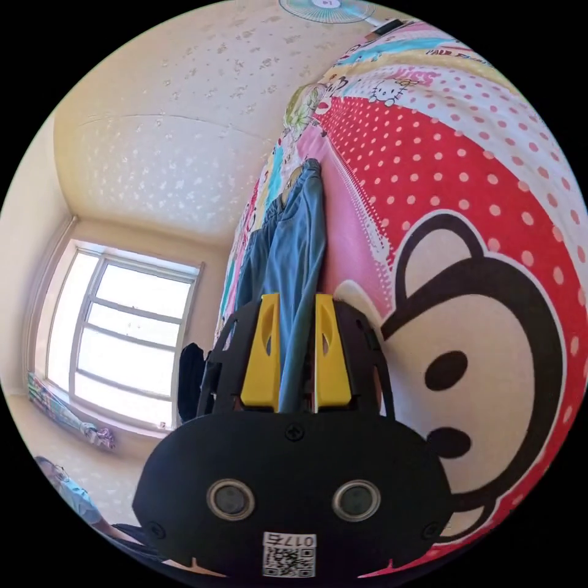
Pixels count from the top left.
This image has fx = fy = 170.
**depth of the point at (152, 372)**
1256 mm.

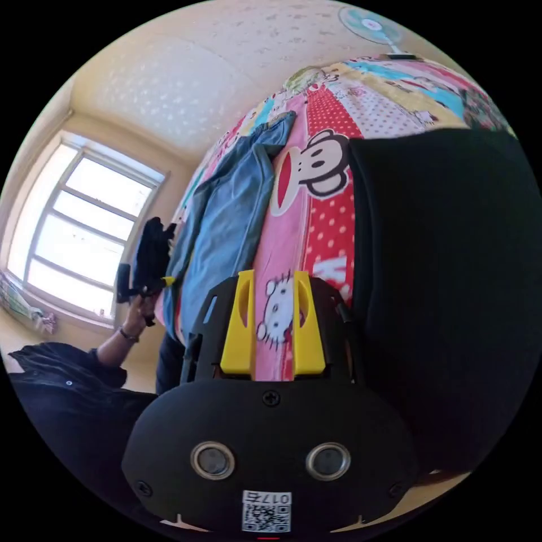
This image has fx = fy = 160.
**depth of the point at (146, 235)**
606 mm.

